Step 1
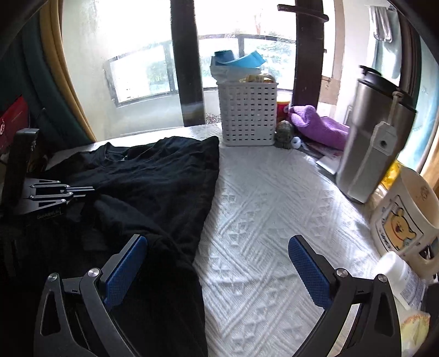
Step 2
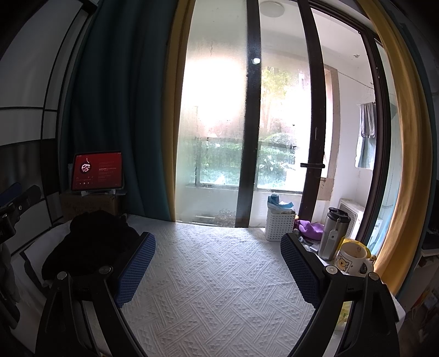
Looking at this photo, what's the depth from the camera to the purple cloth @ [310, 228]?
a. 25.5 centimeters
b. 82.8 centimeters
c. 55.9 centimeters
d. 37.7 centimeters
c. 55.9 centimeters
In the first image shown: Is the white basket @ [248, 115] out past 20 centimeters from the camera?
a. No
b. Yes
b. Yes
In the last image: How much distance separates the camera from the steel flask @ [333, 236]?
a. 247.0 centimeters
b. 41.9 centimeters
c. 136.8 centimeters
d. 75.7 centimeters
b. 41.9 centimeters
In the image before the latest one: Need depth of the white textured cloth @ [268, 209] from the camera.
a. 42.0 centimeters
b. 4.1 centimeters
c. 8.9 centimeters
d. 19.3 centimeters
d. 19.3 centimeters
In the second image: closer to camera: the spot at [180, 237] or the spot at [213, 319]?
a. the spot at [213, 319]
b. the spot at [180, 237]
a. the spot at [213, 319]
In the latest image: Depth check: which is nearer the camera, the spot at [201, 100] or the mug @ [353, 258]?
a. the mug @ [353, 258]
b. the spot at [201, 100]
a. the mug @ [353, 258]
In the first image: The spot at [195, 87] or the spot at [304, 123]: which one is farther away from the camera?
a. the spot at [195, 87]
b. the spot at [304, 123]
a. the spot at [195, 87]
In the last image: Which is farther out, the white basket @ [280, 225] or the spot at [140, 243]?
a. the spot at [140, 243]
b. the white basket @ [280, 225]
b. the white basket @ [280, 225]
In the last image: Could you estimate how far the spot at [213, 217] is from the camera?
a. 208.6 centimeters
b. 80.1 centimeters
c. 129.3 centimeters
b. 80.1 centimeters
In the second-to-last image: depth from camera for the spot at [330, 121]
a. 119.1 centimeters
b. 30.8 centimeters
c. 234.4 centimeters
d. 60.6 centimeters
b. 30.8 centimeters
